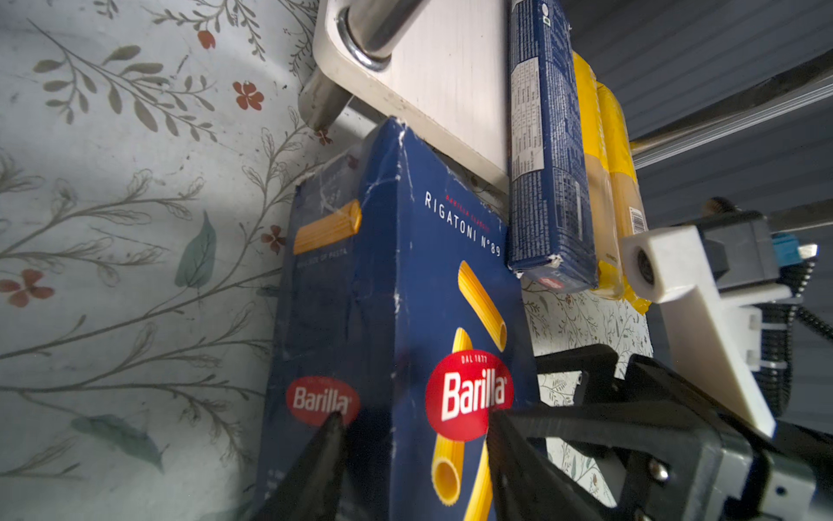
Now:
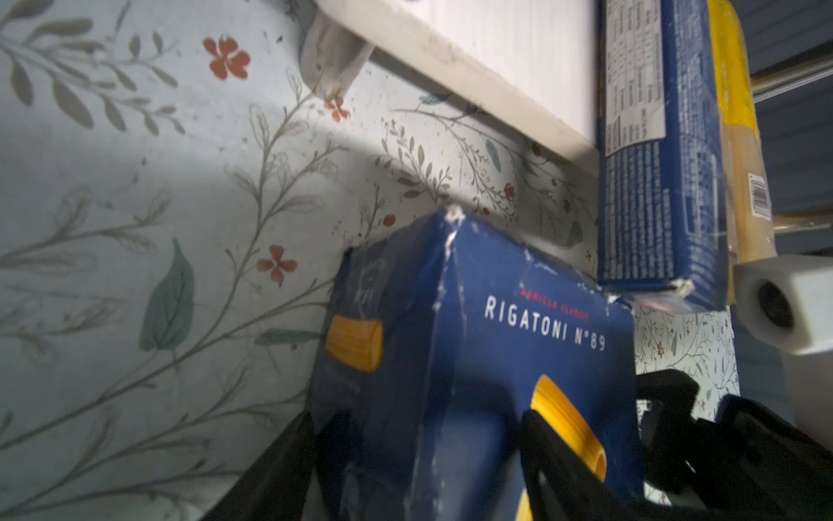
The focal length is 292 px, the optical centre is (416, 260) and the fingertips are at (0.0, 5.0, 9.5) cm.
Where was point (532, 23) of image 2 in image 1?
[457, 92]
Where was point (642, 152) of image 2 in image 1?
[531, 177]
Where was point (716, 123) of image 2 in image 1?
[580, 163]
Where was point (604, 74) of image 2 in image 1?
[510, 129]
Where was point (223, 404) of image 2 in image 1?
[231, 335]
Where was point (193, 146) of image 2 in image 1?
[221, 151]
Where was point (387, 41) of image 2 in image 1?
[362, 94]
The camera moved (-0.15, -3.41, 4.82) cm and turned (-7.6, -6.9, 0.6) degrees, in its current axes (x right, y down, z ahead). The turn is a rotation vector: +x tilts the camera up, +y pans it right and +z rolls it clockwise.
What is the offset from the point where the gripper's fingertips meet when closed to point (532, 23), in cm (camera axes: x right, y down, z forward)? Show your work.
Match in image 1: (457, 92)
Lens distortion: small
Corrected for the turn = (457, 92) rotated by (7.6, 6.9, -0.6) degrees = (497, 30)
Disparity in x = 497 - 532 = -35 px
Pixels from centre = 497 - 416 = 81 px
Depth = (focal length * move right - pixels from centre * move ahead) / disparity = (292 * (-0.15) - 81 * 4.82) / (-35) = (-43.8 - 390.42) / (-35) = -434.22 / (-35) = 12.4 cm
Right of the camera ~ 4.9 cm
Down from the camera ~ -9.4 cm
From the fingertips = (right, down, depth) - fingertips = (4.9, -9.4, 12.4) - (0.0, 5.0, 9.5) = (4.9, -14.4, 2.9) cm
If I closed now, would that point be between the fingertips? no
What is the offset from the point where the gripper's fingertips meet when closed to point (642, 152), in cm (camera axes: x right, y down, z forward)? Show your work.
Match in image 1: (531, 177)
Lens distortion: small
Corrected for the turn = (531, 177) rotated by (7.6, 6.9, -0.6) degrees = (580, 125)
Disparity in x = 580 - 642 = -62 px
Pixels from centre = 580 - 416 = 164 px
Depth = (focal length * move right - pixels from centre * move ahead) / disparity = (292 * (-0.15) - 164 * 4.82) / (-62) = (-43.8 - 790.48) / (-62) = -834.28 / (-62) = 13.5 cm
Right of the camera ~ 10.5 cm
Down from the camera ~ -4.7 cm
From the fingertips = (right, down, depth) - fingertips = (10.5, -4.7, 13.5) - (0.0, 5.0, 9.5) = (10.5, -9.7, 4.0) cm
If I closed now, would that point be between the fingertips? no
